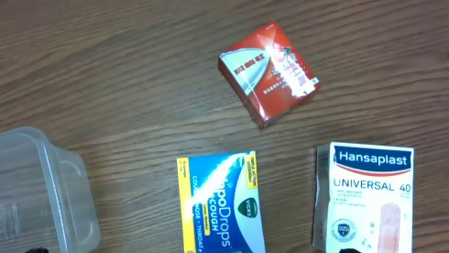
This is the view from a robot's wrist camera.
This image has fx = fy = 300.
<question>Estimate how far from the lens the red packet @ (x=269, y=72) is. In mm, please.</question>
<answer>~308 mm</answer>
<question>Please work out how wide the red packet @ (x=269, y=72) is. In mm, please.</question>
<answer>~75 mm</answer>
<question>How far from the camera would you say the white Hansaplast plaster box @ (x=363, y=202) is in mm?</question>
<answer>~277 mm</answer>
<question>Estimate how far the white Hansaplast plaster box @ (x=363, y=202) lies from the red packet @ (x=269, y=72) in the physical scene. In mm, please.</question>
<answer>~155 mm</answer>
